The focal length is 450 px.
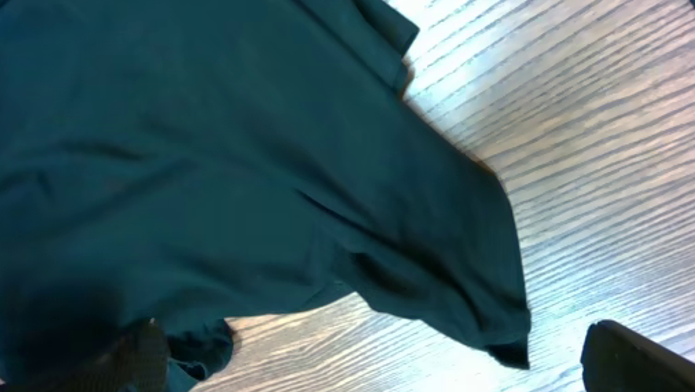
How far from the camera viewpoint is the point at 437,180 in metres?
0.293

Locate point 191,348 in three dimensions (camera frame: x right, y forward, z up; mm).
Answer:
(-124, 368, -122)

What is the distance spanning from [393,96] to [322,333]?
0.187 m

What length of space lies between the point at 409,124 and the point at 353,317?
0.150 metres

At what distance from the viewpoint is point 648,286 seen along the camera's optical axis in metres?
0.278

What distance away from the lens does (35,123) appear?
35.2 cm

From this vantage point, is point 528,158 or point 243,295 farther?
point 243,295

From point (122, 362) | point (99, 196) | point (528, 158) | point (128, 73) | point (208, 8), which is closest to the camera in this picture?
point (122, 362)

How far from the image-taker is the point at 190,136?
1.076 ft

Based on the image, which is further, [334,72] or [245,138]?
[245,138]

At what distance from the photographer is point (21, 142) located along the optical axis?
0.357 meters

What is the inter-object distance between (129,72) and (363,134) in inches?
6.94

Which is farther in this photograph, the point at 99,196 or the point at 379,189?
the point at 99,196

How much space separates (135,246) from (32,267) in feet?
0.319

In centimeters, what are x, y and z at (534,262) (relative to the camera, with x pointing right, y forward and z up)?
(12.6, 29.3, -4.4)

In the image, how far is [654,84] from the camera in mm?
247

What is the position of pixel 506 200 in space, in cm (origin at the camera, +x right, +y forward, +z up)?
(10.4, 28.6, -0.3)

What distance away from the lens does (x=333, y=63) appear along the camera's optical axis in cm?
28.8

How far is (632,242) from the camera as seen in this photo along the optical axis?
0.274 meters

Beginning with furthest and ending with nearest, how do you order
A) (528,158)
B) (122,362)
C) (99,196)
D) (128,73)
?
(99,196) → (128,73) → (528,158) → (122,362)

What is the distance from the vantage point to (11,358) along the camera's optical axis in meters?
0.398

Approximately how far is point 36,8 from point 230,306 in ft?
0.843

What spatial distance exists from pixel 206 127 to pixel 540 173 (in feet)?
0.758
